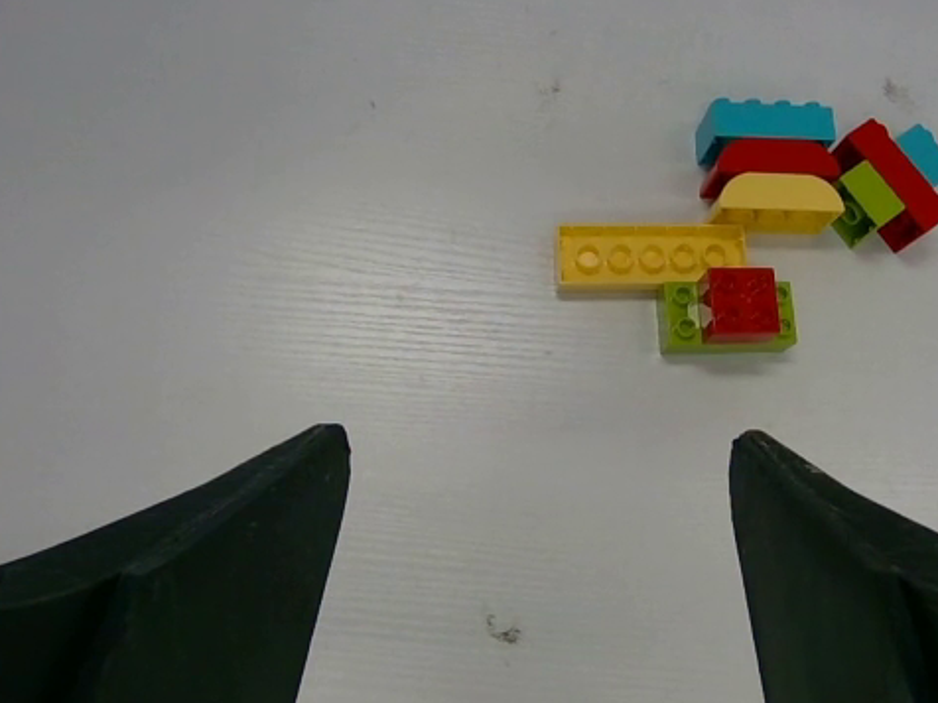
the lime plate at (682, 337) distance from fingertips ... 21.9 cm.
